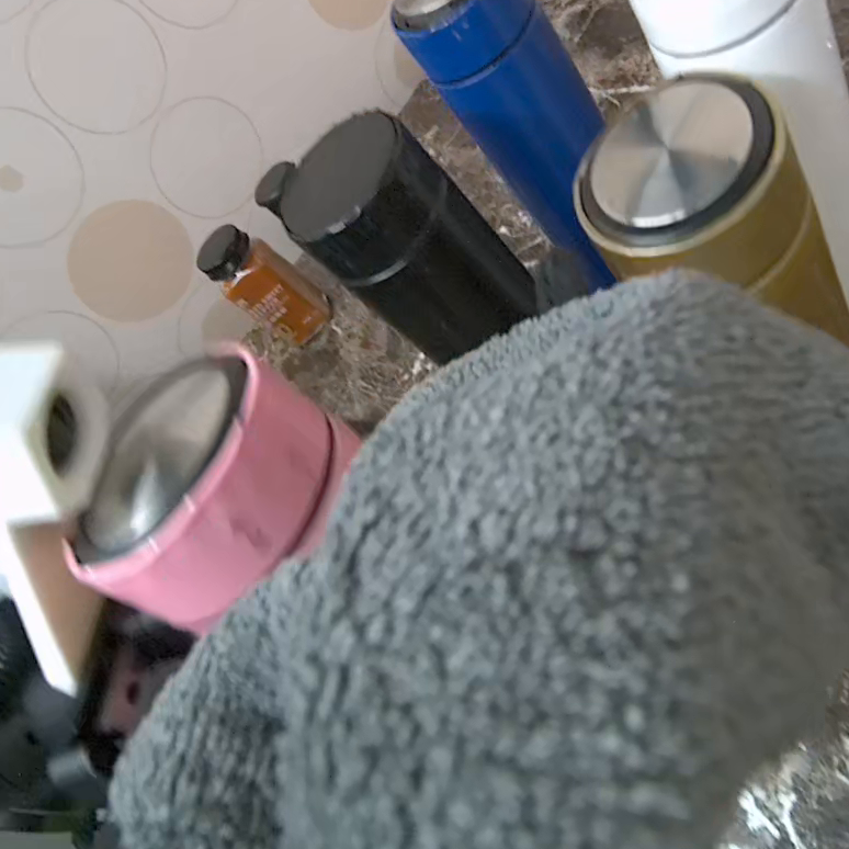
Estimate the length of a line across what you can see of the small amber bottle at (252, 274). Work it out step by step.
True size: about 11.0 cm
Edge pixels: (207, 238), (319, 329)
Apparent size = sqrt((319 - 207)^2 + (329 - 238)^2) = 144 px
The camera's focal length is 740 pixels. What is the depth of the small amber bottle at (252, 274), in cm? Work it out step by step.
Depth = focal length * true size / apparent size = 740 * 11.0 / 144 = 56.5 cm
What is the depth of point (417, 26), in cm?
32.4
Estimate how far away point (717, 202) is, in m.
0.19
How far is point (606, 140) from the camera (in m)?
0.23
